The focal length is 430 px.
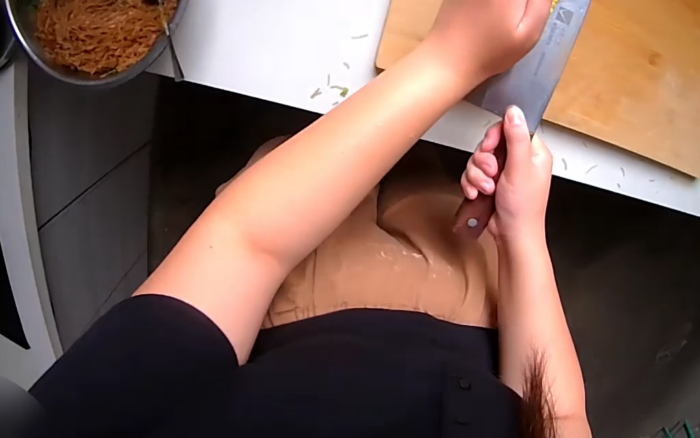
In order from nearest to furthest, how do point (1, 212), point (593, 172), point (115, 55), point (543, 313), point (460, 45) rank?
point (460, 45)
point (543, 313)
point (115, 55)
point (593, 172)
point (1, 212)

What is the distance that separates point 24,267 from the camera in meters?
0.631

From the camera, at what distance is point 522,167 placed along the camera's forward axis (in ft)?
1.118

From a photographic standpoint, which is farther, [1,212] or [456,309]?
[1,212]

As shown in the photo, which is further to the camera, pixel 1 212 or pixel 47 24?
pixel 1 212

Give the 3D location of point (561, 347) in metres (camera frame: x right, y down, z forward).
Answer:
(0.202, 0.130, 0.359)

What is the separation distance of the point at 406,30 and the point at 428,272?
0.255 meters

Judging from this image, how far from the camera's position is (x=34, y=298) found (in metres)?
0.667

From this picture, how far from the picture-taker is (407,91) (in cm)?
29.7

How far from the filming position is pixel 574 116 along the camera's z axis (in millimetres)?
450

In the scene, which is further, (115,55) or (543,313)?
(115,55)

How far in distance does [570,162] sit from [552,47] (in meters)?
0.251

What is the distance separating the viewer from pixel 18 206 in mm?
564

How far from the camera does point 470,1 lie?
0.849 feet

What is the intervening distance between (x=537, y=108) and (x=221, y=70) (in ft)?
1.149

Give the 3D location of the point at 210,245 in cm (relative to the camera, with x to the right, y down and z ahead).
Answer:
(-9.3, 2.0, 27.5)

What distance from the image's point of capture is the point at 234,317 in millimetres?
250

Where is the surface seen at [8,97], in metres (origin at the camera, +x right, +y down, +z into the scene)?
(-0.517, -0.160, 0.468)

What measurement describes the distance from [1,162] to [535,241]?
76.5cm

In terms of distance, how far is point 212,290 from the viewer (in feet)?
0.804

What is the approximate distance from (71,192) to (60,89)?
0.225 metres

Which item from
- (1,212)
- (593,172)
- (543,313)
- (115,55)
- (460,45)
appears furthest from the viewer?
(1,212)

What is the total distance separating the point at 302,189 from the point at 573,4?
0.871 ft
